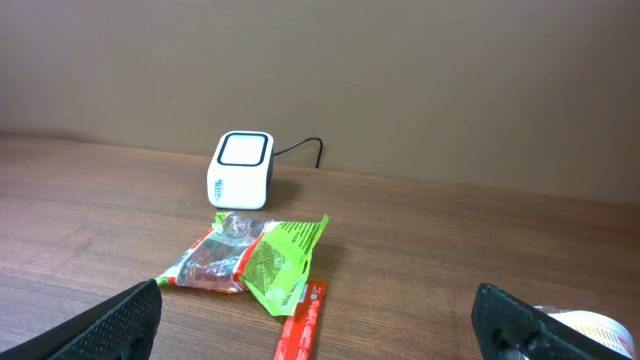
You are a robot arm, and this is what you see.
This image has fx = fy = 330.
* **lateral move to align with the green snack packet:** left 7cm
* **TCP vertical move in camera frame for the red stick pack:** down
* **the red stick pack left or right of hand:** left
